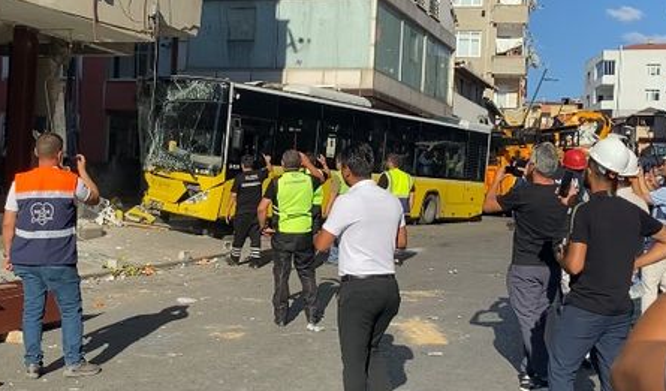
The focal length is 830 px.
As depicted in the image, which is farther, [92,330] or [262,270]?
[262,270]

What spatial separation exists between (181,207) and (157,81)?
278cm

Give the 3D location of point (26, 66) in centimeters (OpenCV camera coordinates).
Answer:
(-589, -247, 1562)

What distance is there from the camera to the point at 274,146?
57.6ft

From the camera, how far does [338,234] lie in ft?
17.5

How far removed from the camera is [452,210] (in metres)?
25.3

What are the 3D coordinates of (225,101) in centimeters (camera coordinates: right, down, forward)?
(-214, -187, 1629)

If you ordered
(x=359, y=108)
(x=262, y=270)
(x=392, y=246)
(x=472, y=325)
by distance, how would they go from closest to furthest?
1. (x=392, y=246)
2. (x=472, y=325)
3. (x=262, y=270)
4. (x=359, y=108)

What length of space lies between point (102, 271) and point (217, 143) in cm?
486

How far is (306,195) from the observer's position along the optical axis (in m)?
8.94

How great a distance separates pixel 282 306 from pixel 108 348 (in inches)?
78.3

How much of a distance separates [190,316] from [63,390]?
310cm

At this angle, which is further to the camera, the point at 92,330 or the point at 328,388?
the point at 92,330

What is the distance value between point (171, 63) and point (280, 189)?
1720 centimetres

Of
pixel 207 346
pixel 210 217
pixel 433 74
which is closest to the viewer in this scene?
pixel 207 346

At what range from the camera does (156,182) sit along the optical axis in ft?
55.5

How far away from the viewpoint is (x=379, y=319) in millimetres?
5294

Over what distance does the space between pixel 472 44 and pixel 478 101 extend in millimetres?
5857

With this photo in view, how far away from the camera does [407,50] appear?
96.6ft

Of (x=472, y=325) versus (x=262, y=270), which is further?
(x=262, y=270)

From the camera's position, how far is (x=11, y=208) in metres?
6.38

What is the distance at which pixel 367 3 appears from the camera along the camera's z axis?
25.9 m

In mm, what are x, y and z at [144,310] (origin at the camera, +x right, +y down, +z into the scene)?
(-2166, 1323, 9433)
